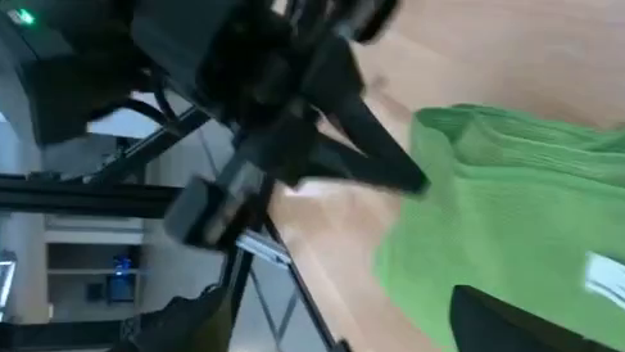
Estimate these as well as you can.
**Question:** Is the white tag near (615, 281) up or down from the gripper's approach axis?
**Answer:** The gripper should go down.

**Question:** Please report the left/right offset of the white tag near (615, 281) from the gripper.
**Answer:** Probably 11.9cm right.

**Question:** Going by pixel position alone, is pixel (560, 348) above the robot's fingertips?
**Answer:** No.

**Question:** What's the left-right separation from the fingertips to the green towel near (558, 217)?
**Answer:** 10.4cm right or so.

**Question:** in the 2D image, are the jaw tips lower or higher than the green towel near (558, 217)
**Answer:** The jaw tips are lower in the 2D image.

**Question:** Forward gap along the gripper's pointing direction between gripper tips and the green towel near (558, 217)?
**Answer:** 7.7cm.

